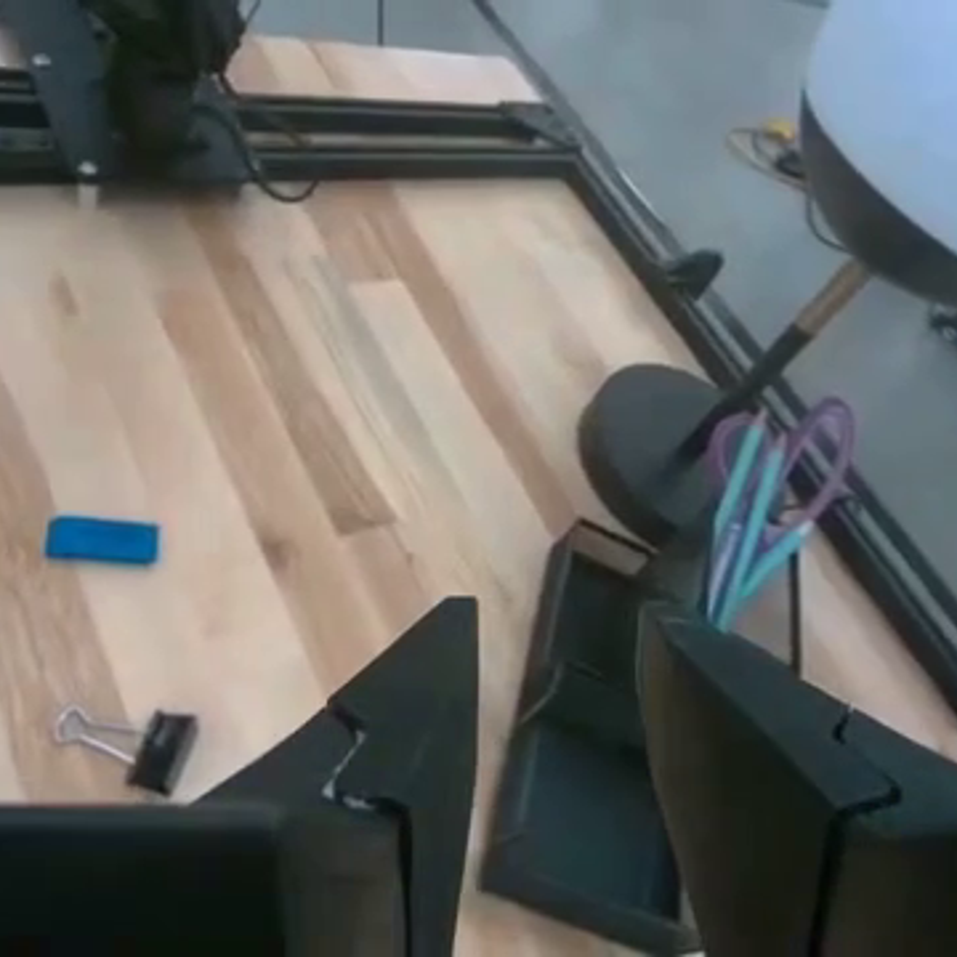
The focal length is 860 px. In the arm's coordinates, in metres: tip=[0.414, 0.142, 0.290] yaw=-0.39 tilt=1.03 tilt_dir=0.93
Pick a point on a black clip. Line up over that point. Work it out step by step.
Black clip: pixel (152, 761)
Where the gripper would land: (212, 945)
Gap right in the image ≈ -0.038 m
Gap up in the image ≈ 0.068 m
Image right, in the arm's axes = (cos(yaw), sin(yaw)) = (cos(-0.39), sin(-0.39)) = (0.925, -0.380)
Image up, in the arm's axes = (-sin(yaw), cos(yaw)) = (0.380, 0.925)
Move = gap right × image right + gap up × image up = -0.038 × (0.925, -0.380) + 0.068 × (0.380, 0.925) = (-0.009, 0.077) m
Goal = tip + move = (0.414, 0.142) + (-0.009, 0.077) = (0.405, 0.219) m
Length of the move = √((-0.009)² + 0.077²) = 0.078 m
Already lined up (within 0.02 m)? 0.078 ≥ 0.02, so no
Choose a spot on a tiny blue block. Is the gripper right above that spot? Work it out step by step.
Tiny blue block: pixel (83, 540)
Where the gripper would land: (212, 945)
Gap right in the image ≈ -0.091 m
Gap up in the image ≈ 0.168 m
Image right, in the arm's axes = (cos(yaw), sin(yaw)) = (cos(-0.39), sin(-0.39)) = (0.925, -0.380)
Image up, in the arm's axes = (-sin(yaw), cos(yaw)) = (0.380, 0.925)
Move = gap right × image right + gap up × image up = -0.091 × (0.925, -0.380) + 0.168 × (0.380, 0.925) = (-0.020, 0.190) m
Goal = tip + move = (0.414, 0.142) + (-0.020, 0.190) = (0.394, 0.332) m
Length of the move = √((-0.020)² + 0.190²) = 0.191 m
Lined up (within 0.02 m)? 0.191 ≥ 0.02, so no
